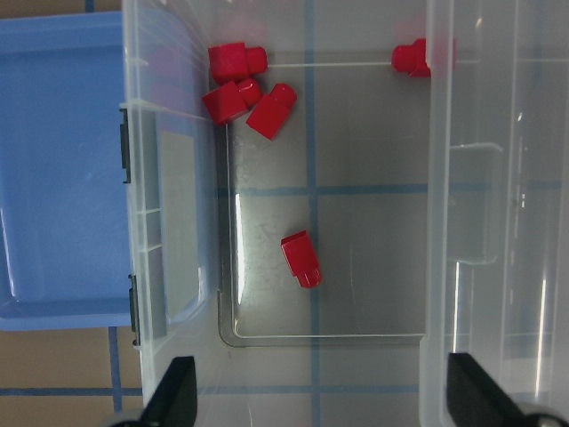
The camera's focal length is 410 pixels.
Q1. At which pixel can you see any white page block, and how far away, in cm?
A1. I can't find the white page block in this picture.

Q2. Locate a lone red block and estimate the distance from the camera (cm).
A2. (300, 260), 42.8 centimeters

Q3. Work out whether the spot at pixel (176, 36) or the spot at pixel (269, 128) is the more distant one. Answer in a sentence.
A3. Depth comparison of the spot at pixel (176, 36) and the spot at pixel (269, 128): the farther is the spot at pixel (269, 128).

